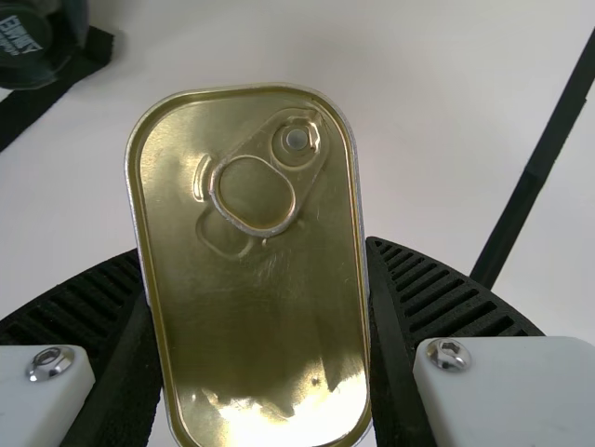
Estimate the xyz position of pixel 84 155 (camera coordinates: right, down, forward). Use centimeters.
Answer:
(-14.3, -4.5, 24.2)

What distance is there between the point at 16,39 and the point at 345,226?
225mm

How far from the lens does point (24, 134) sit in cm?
23.9

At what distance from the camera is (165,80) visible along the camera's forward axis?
0.248 metres

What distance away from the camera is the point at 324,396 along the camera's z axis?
0.292 ft

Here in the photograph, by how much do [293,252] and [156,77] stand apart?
0.214 meters

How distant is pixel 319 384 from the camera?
0.292ft

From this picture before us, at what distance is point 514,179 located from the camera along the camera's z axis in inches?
10.51

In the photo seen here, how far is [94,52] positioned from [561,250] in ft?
1.156

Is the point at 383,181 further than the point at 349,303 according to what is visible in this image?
Yes

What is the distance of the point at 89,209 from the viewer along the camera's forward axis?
241mm

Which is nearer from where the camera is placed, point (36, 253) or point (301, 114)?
point (301, 114)

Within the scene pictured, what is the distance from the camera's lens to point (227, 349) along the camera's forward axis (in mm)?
88

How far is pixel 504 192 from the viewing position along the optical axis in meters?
0.266

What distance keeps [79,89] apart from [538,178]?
1.087 feet

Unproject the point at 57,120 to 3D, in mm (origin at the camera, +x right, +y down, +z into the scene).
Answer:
(-161, -68, 241)

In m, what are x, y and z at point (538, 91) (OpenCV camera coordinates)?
(0.180, -0.098, 0.271)

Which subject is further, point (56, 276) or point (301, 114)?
point (56, 276)

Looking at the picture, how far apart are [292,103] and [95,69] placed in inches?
8.34

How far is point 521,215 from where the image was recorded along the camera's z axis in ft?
0.875

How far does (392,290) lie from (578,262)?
26.0 cm
